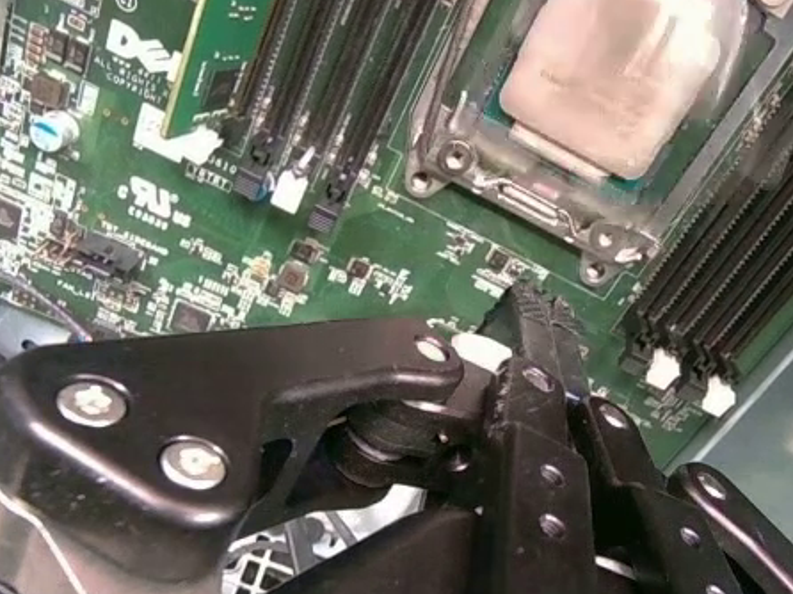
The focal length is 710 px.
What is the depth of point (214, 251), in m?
0.20
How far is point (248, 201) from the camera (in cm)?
19.6
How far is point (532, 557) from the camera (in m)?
0.08
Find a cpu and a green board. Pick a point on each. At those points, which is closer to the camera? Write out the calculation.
Cpu: at (626, 59), depth ≈ 16.6 cm
Green board: at (397, 242), depth ≈ 20.2 cm
Compare the depths: 16.6 < 20.2
Closer to the camera: cpu
